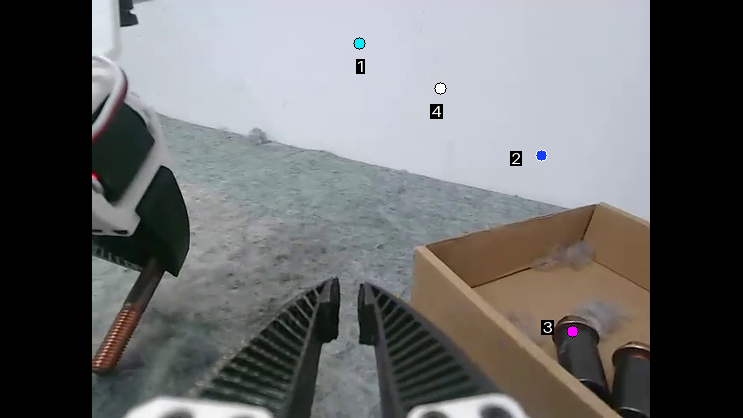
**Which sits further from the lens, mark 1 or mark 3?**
mark 1

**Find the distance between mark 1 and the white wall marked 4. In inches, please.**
3.8 in

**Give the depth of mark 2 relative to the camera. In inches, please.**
14.7 in

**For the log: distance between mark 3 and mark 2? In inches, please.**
8.4 in

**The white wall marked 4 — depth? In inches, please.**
15.2 in

